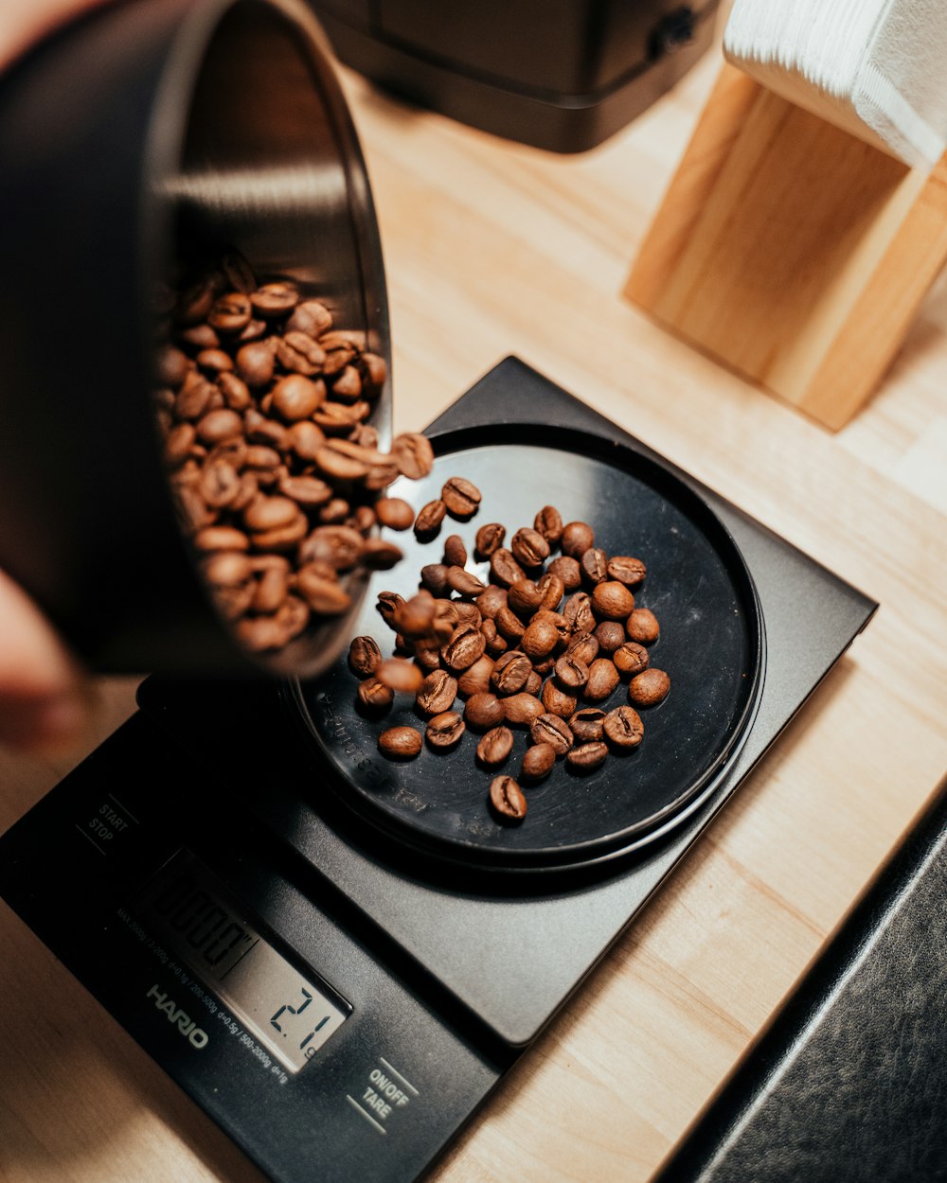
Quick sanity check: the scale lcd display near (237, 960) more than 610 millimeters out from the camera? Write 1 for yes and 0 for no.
0
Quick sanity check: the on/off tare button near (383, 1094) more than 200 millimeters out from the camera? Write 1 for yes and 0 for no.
1
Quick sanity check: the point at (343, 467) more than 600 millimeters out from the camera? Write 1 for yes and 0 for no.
0
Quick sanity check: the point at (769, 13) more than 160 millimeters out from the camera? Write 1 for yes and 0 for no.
1
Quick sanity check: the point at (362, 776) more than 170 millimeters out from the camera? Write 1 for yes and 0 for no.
1
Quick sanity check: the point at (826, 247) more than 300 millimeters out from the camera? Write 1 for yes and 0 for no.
1
